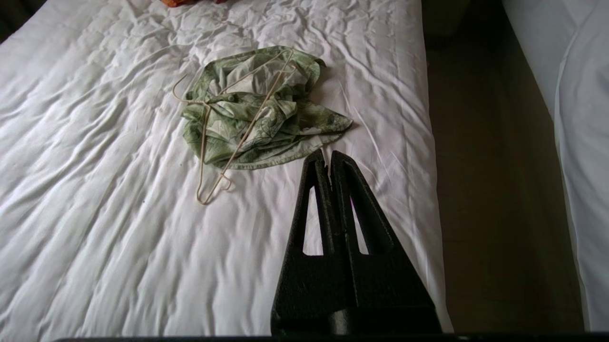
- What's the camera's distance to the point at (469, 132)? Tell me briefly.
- Approximately 156.6 cm.
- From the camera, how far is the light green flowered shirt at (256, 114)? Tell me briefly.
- Looks like 64.2 cm.
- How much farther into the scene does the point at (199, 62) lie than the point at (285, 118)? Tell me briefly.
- It's 18.3 cm deeper.
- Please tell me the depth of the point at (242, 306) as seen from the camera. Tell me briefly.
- Its depth is about 48.1 cm.
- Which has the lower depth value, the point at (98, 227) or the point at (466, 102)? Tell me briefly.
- That's the point at (98, 227).
